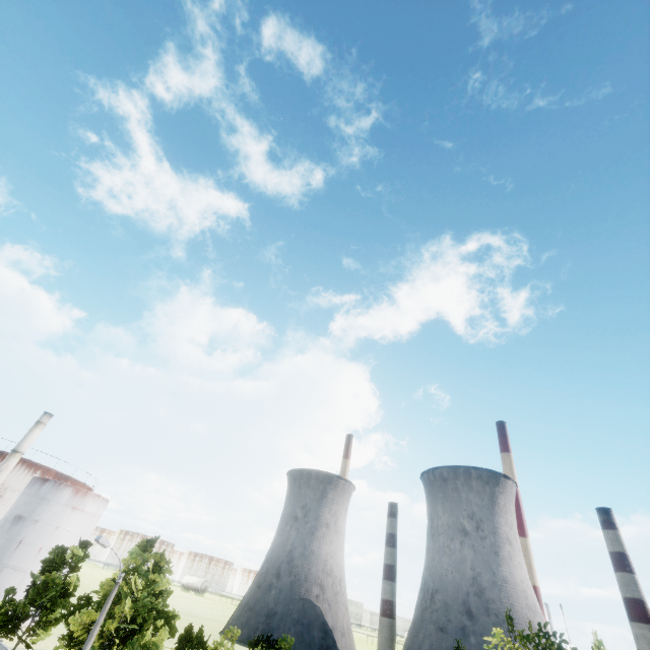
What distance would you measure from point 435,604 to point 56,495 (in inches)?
2980

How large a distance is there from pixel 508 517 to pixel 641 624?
24761 millimetres

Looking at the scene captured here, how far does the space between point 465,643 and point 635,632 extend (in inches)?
1225

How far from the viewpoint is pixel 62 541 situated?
168ft

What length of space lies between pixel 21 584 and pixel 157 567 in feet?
143

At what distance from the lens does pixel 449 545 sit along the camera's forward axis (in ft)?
246

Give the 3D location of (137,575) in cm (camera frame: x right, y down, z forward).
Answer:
(-1284, 1715, 2227)

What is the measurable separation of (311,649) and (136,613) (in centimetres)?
8204

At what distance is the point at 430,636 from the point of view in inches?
2557

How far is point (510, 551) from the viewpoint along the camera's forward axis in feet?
238

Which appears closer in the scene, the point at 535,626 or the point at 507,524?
the point at 535,626

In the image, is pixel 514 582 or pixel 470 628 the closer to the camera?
pixel 470 628

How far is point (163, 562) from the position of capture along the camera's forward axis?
2356 cm

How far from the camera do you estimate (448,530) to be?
254 ft

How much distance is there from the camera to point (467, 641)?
60.9m

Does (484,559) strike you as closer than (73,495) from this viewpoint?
No

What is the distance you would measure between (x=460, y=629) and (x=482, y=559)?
545 inches

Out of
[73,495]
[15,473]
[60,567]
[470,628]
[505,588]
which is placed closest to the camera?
[60,567]

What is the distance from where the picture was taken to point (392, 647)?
3098 inches

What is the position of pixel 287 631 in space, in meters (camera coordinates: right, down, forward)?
(-8.95, 73.90, 78.44)

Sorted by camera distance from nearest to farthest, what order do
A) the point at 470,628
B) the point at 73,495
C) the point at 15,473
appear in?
the point at 73,495 < the point at 470,628 < the point at 15,473

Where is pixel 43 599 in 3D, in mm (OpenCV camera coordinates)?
(-23116, 22533, 26656)

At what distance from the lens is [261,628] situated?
79.5 meters
